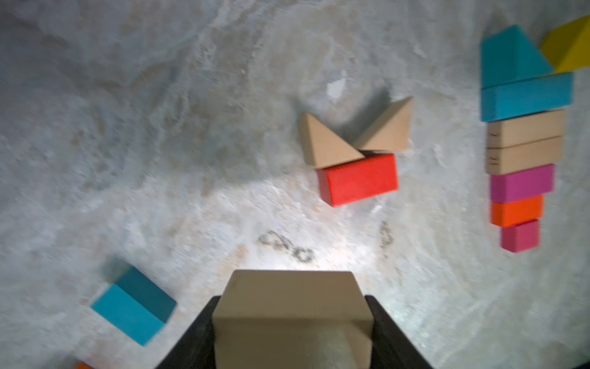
**Which is farther out, the spot at [295, 208] or the spot at [313, 327]?**
The spot at [295, 208].

**Roughly how far is the spot at [236, 41] from the spot at [241, 13] in the actual scene? A rough figure will do.**
0.02 m.

**If I'm looking through this camera, how far away is the spot at [263, 357]? A rough figure will do.**
0.07 m.

**please estimate depth for the spot at [241, 236]
A rough figure will do.**
0.19 m.

**Estimate the distance between the camera and the spot at [183, 299]. A rough figure will do.**
0.19 m.

**Could you estimate how far the spot at [241, 13] is from the camera? A rough figure will do.**
0.16 m.

**Find out if the spot at [236, 41] is farther than 0.09 m from the camera
(yes/no)**
Yes.

